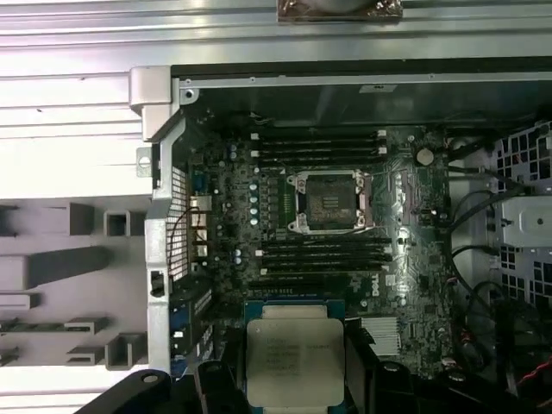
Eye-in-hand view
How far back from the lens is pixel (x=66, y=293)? 421 mm
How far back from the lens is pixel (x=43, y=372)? 422 mm
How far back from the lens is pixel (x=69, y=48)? 438 mm
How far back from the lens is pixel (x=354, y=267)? 404 mm
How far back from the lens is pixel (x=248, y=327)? 145 mm
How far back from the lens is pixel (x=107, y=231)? 385 mm
